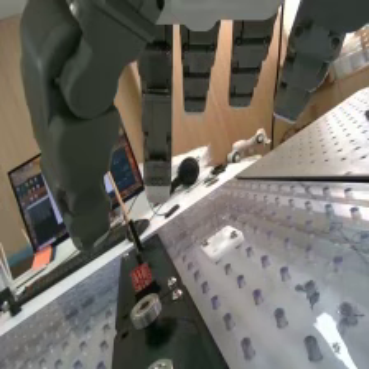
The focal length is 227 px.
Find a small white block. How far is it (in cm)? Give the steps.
Pixel: (221, 242)
Edge pixels: (215, 233), (227, 249)
Size in the image = √((227 − 215)² + (249 − 233)²) = 20 px
Actual size ≈ 2.2 cm
Distance from the camera = focal length × actual size ÷ size in the image = 227 × 2.2 ÷ 20 = 25.0 cm
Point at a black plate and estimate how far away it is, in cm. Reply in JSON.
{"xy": [183, 346], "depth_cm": 14.0}
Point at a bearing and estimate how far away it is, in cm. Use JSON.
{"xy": [148, 308], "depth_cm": 16.4}
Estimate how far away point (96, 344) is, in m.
0.21
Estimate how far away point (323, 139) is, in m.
0.38
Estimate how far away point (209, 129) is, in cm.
277.6
